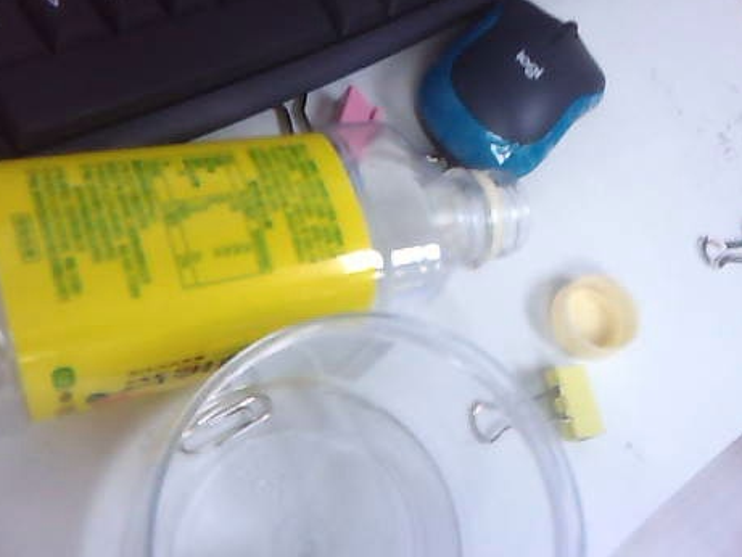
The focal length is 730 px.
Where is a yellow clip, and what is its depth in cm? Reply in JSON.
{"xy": [572, 396], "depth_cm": 25.3}
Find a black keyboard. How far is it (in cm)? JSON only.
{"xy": [70, 29], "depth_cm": 20.9}
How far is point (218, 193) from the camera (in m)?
0.173
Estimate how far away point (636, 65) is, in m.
0.352
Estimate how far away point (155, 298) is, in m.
0.161
